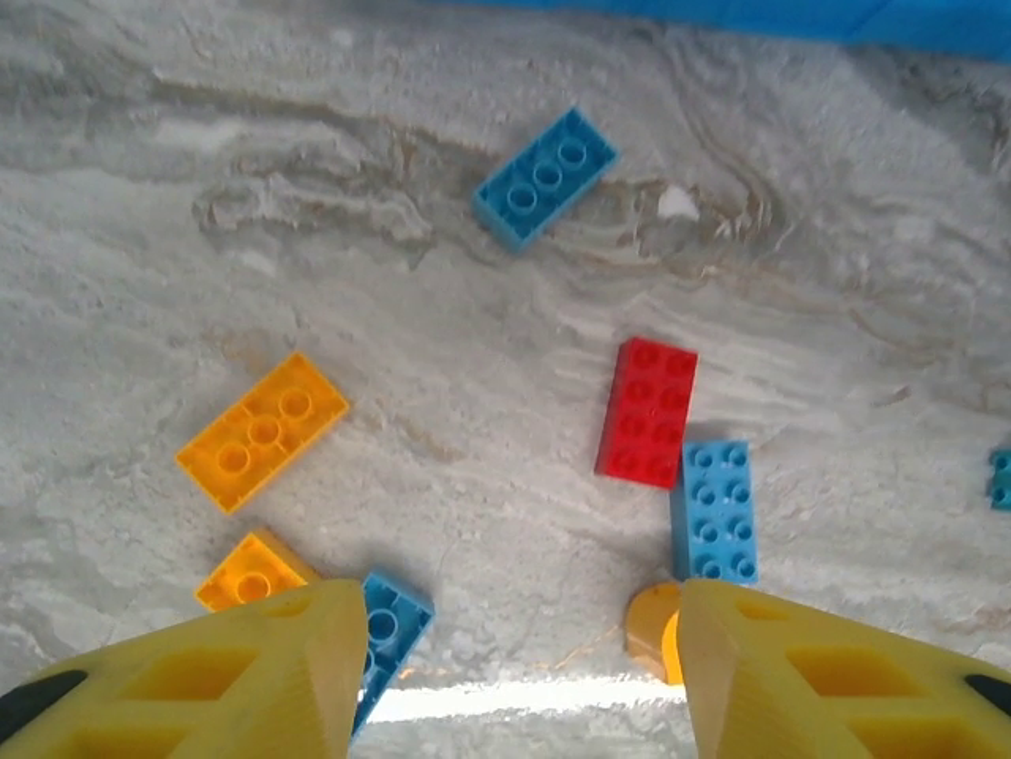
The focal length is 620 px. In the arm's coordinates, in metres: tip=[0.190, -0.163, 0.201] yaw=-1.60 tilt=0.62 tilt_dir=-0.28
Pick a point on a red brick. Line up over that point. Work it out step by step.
Red brick: pixel (648, 410)
Going straight down, the gripper lands at: (447, 524)
Error right in the picture: about 0.087 m
Error up in the picture: about 0.050 m
Picture right, in the arm's axes = (cos(yaw), sin(yaw)) = (cos(-1.60), sin(-1.60)) = (-0.029, -1.000)
Picture up, in the arm's axes = (-sin(yaw), cos(yaw)) = (1.000, -0.029)
Move = error right * picture right + error up * picture up = 0.087 * (-0.029, -1.000) + 0.050 * (1.000, -0.029) = (0.047, -0.088) m
Goal = tip + move = (0.190, -0.163) + (0.047, -0.088) = (0.237, -0.251) m
Distance to move = sqrt(0.047^2 + (-0.088)^2) = 0.100 m
Lined up already (within 0.02 m)? 0.100 >= 0.02, so no
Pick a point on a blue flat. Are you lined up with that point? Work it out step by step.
Blue flat: pixel (387, 625)
Going straight down, the gripper lands at: (447, 524)
Error right in the picture: about -0.024 m
Error up in the picture: about -0.039 m
Picture right, in the arm's axes = (cos(yaw), sin(yaw)) = (cos(-1.60), sin(-1.60)) = (-0.029, -1.000)
Picture up, in the arm's axes = (-sin(yaw), cos(yaw)) = (1.000, -0.029)
Move = error right * picture right + error up * picture up = -0.024 * (-0.029, -1.000) + (-0.039) * (1.000, -0.029) = (-0.038, 0.025) m
Goal = tip + move = (0.190, -0.163) + (-0.038, 0.025) = (0.152, -0.138) m
Distance to move = sqrt((-0.038)^2 + 0.025^2) = 0.045 m
Lined up (within 0.02 m)? 0.045 >= 0.02, so no
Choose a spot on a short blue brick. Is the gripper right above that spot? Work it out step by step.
Short blue brick: pixel (714, 509)
Going straight down, the gripper lands at: (447, 524)
Error right in the picture: about 0.117 m
Error up in the picture: about 0.006 m
Picture right, in the arm's axes = (cos(yaw), sin(yaw)) = (cos(-1.60), sin(-1.60)) = (-0.029, -1.000)
Picture up, in the arm's axes = (-sin(yaw), cos(yaw)) = (1.000, -0.029)
Move = error right * picture right + error up * picture up = 0.117 * (-0.029, -1.000) + 0.006 * (1.000, -0.029) = (0.003, -0.117) m
Goal = tip + move = (0.190, -0.163) + (0.003, -0.117) = (0.193, -0.280) m
Distance to move = sqrt(0.003^2 + (-0.117)^2) = 0.117 m
Lined up (within 0.02 m)? 0.117 >= 0.02, so no
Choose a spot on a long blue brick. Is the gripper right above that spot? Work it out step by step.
Long blue brick: pixel (545, 174)
Going straight down, the gripper lands at: (447, 524)
Error right in the picture: about 0.040 m
Error up in the picture: about 0.154 m
Picture right, in the arm's axes = (cos(yaw), sin(yaw)) = (cos(-1.60), sin(-1.60)) = (-0.029, -1.000)
Picture up, in the arm's axes = (-sin(yaw), cos(yaw)) = (1.000, -0.029)
Move = error right * picture right + error up * picture up = 0.040 * (-0.029, -1.000) + 0.154 * (1.000, -0.029) = (0.153, -0.044) m
Goal = tip + move = (0.190, -0.163) + (0.153, -0.044) = (0.343, -0.207) m
Distance to move = sqrt(0.153^2 + (-0.044)^2) = 0.159 m
Lined up (within 0.02 m)? 0.159 >= 0.02, so no
